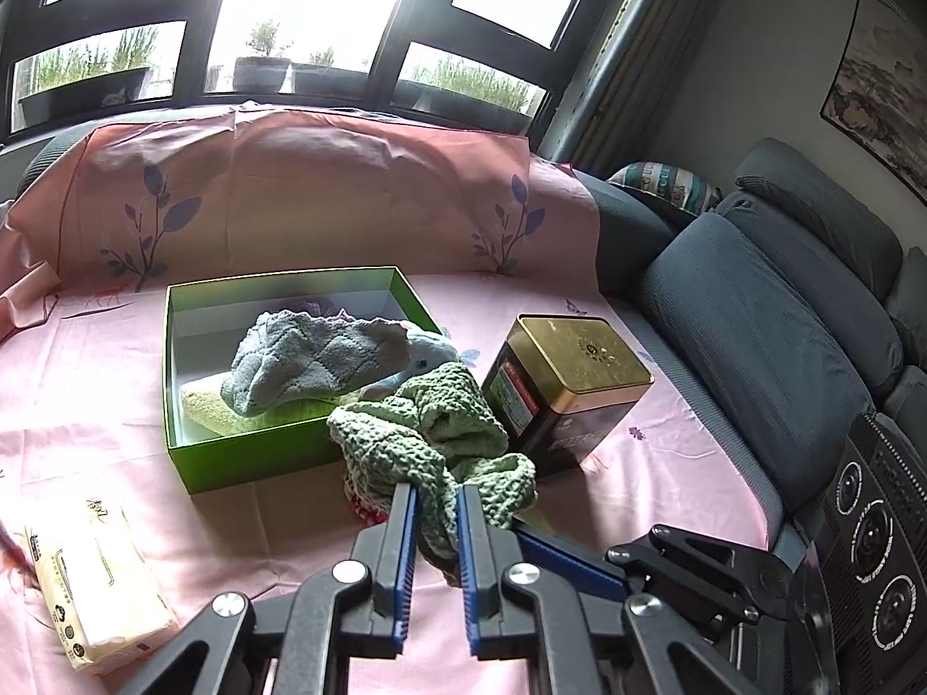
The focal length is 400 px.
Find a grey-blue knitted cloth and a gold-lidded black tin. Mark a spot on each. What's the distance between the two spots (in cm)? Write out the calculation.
Grey-blue knitted cloth: pixel (313, 363), depth ≈ 29.8 cm
Gold-lidded black tin: pixel (571, 389), depth ≈ 28.5 cm
Offset across the image ≈ 19.8 cm
Depth offset = 29.8 − 28.5 = 1.3 cm
Total distance = √(offset across the image² + depth offset²) = √(19.8² + 1.3²) = 19.8 cm
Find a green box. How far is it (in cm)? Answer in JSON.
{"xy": [249, 453], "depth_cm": 27.2}
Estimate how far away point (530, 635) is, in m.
0.06
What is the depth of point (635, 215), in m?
0.83
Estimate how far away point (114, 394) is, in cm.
29.5
